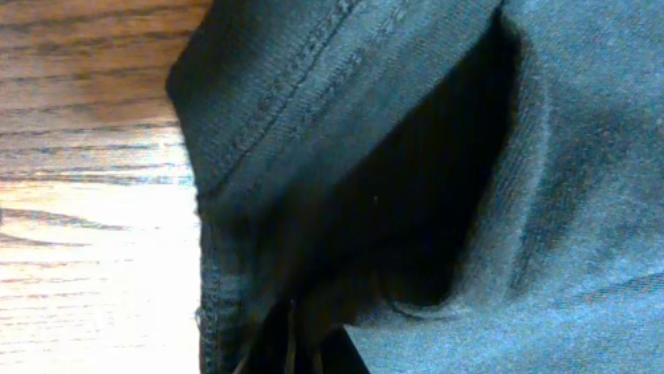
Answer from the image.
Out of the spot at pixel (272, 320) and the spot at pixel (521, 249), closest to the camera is the spot at pixel (272, 320).
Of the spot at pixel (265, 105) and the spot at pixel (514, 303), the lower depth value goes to the spot at pixel (265, 105).
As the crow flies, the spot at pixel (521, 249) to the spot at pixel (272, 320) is 63 mm.
